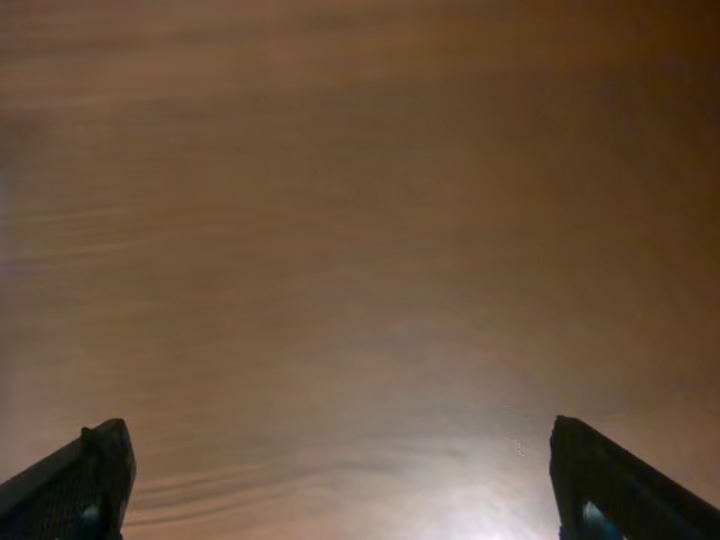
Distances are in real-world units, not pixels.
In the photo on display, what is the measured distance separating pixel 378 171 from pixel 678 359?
0.275 meters

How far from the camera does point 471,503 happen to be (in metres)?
0.345

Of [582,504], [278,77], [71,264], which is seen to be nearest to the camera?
[582,504]

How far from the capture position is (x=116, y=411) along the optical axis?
0.297 meters

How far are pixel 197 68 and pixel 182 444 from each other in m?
0.251

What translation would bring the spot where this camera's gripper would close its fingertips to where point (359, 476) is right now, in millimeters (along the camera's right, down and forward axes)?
(5, 105, 234)

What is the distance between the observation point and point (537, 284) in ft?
1.210

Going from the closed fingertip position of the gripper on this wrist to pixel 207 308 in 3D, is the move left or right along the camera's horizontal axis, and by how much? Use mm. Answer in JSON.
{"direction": "left", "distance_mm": 94}

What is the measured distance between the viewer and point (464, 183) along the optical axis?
36.2 cm

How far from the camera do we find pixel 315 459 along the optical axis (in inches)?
12.72

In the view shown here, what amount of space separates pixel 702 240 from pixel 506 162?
17.8cm

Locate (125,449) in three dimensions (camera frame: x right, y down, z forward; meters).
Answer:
(-0.047, 0.036, 0.094)

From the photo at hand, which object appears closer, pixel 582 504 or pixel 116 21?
pixel 582 504

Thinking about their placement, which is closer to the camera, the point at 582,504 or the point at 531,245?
the point at 582,504

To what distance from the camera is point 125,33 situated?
0.316 metres

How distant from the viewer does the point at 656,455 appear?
14.95 inches

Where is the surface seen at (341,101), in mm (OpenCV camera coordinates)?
(-14, -120, 346)

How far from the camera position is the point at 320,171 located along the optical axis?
33.9 centimetres

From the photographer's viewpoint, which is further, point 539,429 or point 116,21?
point 539,429

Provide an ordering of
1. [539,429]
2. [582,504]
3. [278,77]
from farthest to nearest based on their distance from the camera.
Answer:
[539,429] > [278,77] > [582,504]

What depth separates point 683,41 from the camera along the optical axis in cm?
41.7

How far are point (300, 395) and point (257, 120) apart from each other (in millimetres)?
190

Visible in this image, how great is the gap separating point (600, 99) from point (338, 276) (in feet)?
0.836

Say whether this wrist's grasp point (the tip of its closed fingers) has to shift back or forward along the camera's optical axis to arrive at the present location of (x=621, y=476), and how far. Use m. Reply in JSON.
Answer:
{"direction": "back", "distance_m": 0.021}

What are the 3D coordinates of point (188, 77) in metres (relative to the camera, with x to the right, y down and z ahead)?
(-0.117, -0.132, 0.324)

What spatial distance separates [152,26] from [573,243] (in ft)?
1.120

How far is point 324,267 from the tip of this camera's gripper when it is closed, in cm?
24.3
